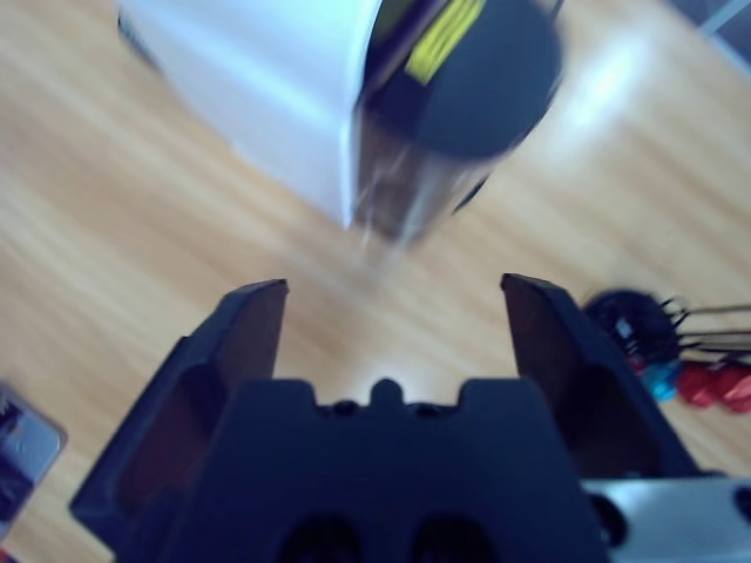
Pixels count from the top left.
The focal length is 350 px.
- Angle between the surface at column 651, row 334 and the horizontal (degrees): 4 degrees
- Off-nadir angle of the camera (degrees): 9 degrees
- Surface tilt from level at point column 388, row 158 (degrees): 87 degrees
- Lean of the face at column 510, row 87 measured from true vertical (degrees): 88 degrees
